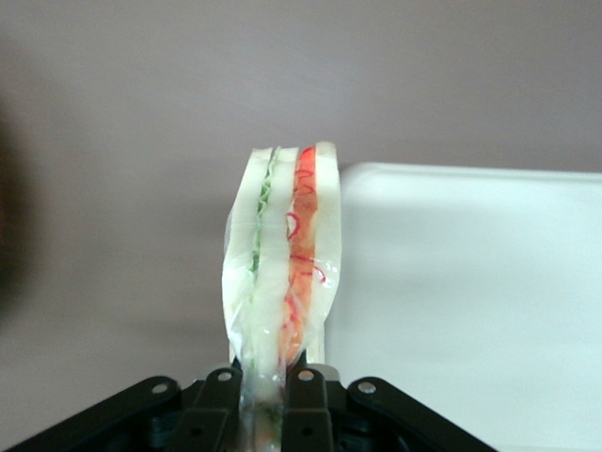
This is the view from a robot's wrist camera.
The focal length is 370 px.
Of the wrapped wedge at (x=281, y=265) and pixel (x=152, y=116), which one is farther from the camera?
It's pixel (x=152, y=116).
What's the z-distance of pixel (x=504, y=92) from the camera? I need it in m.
Roughly 0.270 m.
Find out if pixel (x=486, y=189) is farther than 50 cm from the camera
no
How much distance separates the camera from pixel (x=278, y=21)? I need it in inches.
I'd say 10.3 in.
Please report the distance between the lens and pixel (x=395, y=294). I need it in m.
Estimated at 0.302 m.
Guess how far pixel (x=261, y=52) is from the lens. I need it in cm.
26.5 cm or so.
